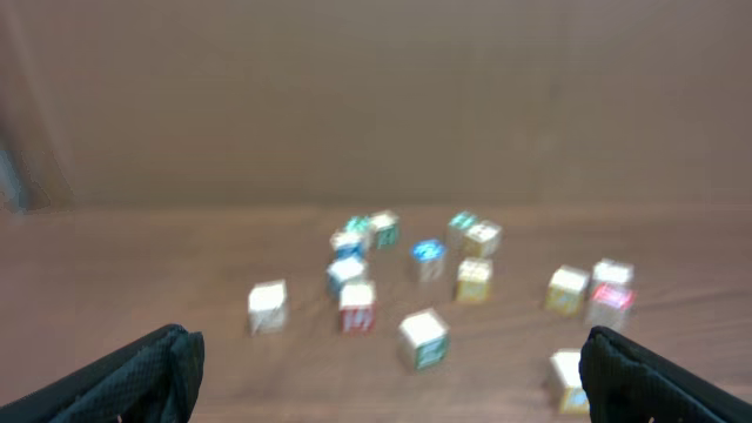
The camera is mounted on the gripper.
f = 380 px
In a mirror-image copy of the picture, is the blue-edged cube located at 429,250 farther right than the white cube located at 267,297?
=> no
Suppose the white cube located at 267,297 stays put and the blue-edged cube located at 429,250 is blown away from it. Would the blue-edged cube located at 429,250 drift to the right in the photo?
=> yes
